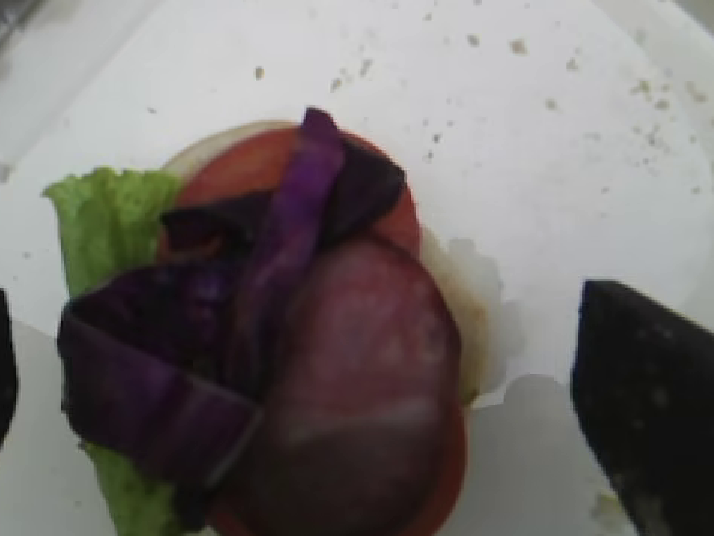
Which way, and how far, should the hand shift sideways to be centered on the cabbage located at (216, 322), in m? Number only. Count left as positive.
0.015
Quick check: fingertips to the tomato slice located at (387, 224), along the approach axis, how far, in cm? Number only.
3.6
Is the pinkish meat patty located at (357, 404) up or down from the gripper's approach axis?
down
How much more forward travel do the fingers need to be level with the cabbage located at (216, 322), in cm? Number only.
1.2
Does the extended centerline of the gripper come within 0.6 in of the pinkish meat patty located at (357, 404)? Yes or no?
No
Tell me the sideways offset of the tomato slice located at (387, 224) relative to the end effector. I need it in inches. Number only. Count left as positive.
-0.8
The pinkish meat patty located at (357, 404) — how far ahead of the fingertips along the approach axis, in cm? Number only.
1.2
